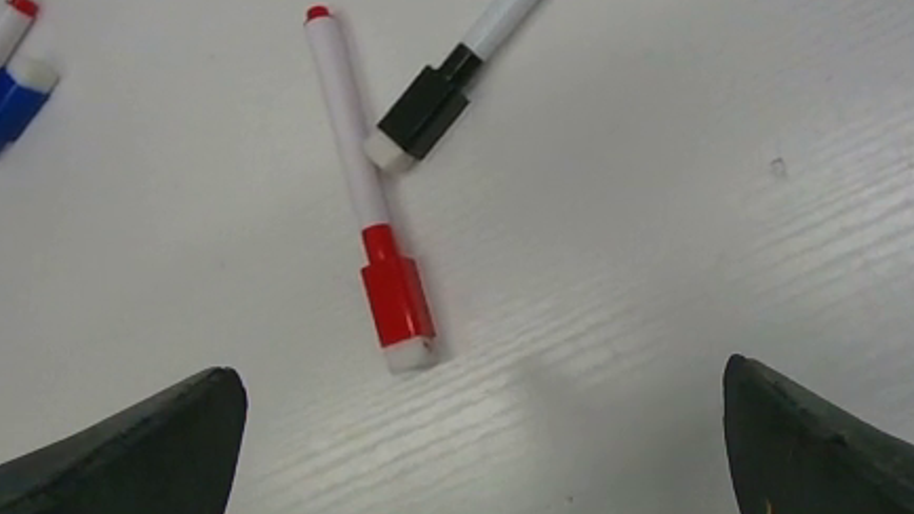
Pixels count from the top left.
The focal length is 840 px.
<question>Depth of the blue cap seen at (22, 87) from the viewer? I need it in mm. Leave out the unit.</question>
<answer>277</answer>
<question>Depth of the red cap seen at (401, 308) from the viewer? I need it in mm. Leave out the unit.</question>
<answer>227</answer>
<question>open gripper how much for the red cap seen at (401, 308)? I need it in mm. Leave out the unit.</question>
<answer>14</answer>
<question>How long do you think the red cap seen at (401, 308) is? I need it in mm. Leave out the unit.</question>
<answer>34</answer>
